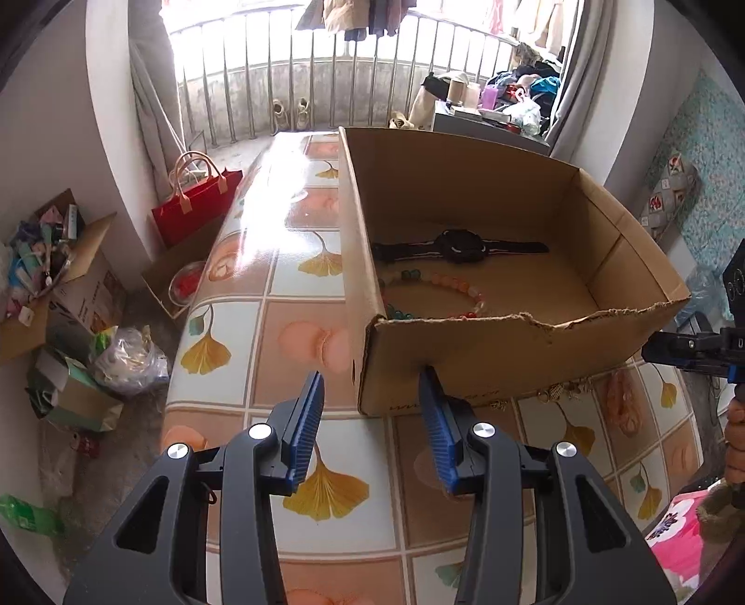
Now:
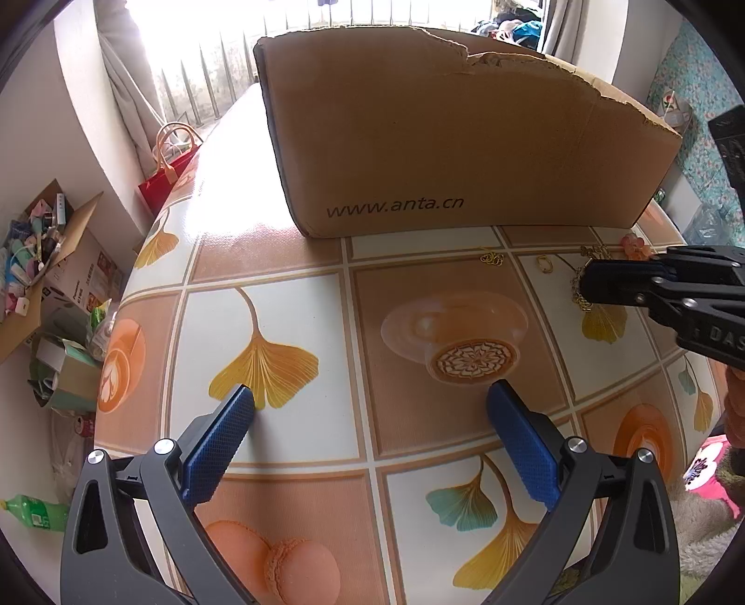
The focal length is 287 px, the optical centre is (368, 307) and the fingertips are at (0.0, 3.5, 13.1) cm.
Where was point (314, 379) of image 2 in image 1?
[366, 500]
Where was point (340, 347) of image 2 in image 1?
[384, 480]
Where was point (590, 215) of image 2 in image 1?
[589, 368]
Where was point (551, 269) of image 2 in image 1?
[547, 399]
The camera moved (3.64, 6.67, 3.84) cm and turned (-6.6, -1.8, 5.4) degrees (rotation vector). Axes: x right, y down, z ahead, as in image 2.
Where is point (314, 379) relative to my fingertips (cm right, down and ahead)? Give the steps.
Same point in image 1: (366, 500)
Lens distortion: large, but it mostly cancels out here
Without the rotation = (366, 500) rotated by (6.6, 1.8, -5.4) degrees = (390, 454)
Shift in x = 390 - 314 = 76 px
Pixels from centre = 390 - 368 = 22 px
Depth = (focal length * move right - pixels from centre * move ahead) / shift = (287 * 3.64 - 22 * 3.84) / 76 = (1044.68 - 84.48) / 76 = 960.2 / 76 = 12.6 cm
Right of the camera ≈ -2.5 cm
Down from the camera ≈ 3.3 cm
From the fingertips = (right, down, depth) - fingertips = (-2.5, 3.3, 12.6) - (0.0, 3.5, 13.1) = (-2.5, -0.2, -0.5) cm
Is that point where the fingertips would close? maybe
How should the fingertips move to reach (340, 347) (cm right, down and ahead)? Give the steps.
Same point in image 1: (384, 480)
Lens distortion: too large to triangulate
Depth by eye ≈ 12.6 cm
Right of the camera = (x - centre x) * depth / focal length = (340 - 368) * 12.6 / 287 = -1.2 cm
Down from the camera = (y - centre y) * depth / focal length = (347 - 307) * 12.6 / 287 = 1.8 cm
From the fingertips = (right, down, depth) - fingertips = (-1.2, 1.8, 12.6) - (0.0, 3.5, 13.1) = (-1.2, -1.7, -0.5) cm
Is that point where the fingertips would close? maybe
